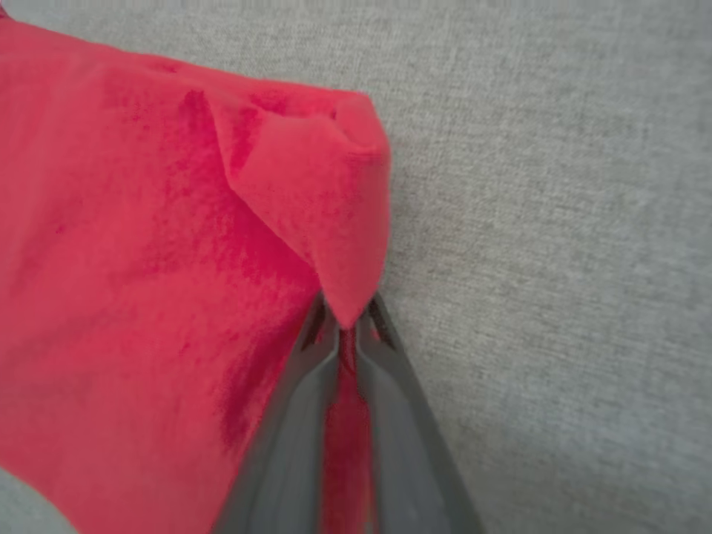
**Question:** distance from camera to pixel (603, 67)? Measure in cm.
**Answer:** 9.9 centimeters.

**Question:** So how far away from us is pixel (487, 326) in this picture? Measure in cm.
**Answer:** 9.4 centimeters.

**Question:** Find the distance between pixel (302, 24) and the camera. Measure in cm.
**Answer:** 12.3 centimeters.

